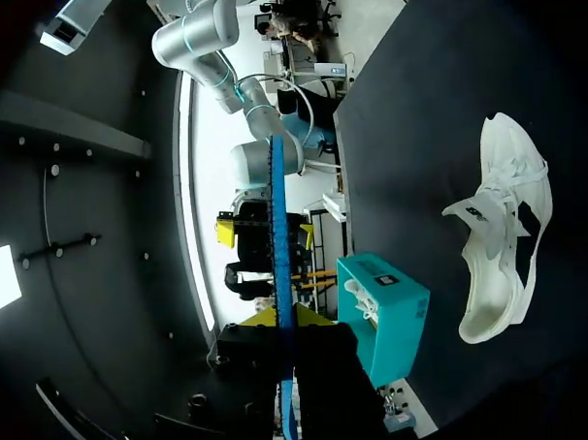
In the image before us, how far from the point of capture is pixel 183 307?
2.912 meters

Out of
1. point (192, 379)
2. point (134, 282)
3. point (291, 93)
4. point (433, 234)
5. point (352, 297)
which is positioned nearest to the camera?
point (433, 234)

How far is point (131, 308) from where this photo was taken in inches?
78.03

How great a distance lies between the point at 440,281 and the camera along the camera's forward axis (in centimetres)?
34.2

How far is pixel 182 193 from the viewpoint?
9.042ft

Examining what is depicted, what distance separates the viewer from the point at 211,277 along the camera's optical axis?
328.5 centimetres

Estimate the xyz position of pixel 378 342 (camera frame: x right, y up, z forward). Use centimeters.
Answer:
(19.2, -27.3, 37.2)

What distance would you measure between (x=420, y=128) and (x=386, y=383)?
658 mm

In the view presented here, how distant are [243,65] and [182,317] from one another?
183.06 inches

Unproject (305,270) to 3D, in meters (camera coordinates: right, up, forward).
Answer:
(0.160, -0.723, 2.854)

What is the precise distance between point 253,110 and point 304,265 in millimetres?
2548

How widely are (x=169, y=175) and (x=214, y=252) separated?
148.1 cm

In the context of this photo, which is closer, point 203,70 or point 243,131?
point 203,70

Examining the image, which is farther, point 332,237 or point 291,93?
point 332,237

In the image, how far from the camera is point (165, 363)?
228.9cm

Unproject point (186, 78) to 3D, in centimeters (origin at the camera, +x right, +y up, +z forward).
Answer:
(-185.4, 251.5, 258.6)

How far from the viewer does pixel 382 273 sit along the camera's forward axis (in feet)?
1.709

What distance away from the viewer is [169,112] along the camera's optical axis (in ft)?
8.630

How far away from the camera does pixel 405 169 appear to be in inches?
17.74

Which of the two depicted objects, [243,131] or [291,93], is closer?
[291,93]

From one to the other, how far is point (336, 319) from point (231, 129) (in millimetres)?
3653

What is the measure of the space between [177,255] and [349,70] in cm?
374.3

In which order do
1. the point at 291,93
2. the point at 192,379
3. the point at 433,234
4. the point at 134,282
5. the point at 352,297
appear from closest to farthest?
the point at 433,234 < the point at 352,297 < the point at 291,93 < the point at 134,282 < the point at 192,379
